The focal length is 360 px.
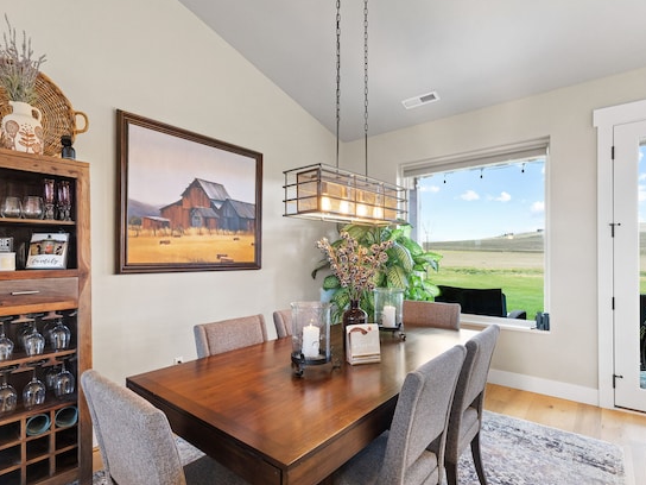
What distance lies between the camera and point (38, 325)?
6.54 ft

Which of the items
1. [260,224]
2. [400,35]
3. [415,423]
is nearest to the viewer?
[415,423]

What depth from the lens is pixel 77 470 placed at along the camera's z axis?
1.90m

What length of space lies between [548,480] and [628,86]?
116 inches

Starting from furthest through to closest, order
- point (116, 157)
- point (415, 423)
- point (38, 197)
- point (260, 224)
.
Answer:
point (260, 224) > point (116, 157) > point (38, 197) > point (415, 423)

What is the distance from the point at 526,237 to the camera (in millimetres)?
3650

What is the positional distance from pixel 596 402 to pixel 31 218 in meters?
4.28

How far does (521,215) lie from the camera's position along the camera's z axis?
12.1 feet

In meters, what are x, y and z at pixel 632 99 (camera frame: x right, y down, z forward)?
(2.42, -1.12, 3.00)

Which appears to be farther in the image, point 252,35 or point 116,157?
point 252,35

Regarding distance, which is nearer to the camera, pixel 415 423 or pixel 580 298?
pixel 415 423

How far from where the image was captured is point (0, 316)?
1746 mm

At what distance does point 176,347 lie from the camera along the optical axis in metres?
2.73

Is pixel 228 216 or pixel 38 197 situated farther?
pixel 228 216

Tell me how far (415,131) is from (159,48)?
2641mm

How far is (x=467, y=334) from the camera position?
96.4 inches

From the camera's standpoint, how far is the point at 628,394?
300 centimetres

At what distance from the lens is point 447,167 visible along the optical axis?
4.01 meters

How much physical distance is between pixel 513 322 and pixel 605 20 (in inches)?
99.9

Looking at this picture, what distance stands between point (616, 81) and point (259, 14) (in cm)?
290

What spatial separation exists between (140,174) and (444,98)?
2.79 metres

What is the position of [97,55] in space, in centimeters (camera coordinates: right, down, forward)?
(-149, -123, 231)

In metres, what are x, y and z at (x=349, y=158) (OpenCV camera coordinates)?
(0.32, -1.05, 4.55)
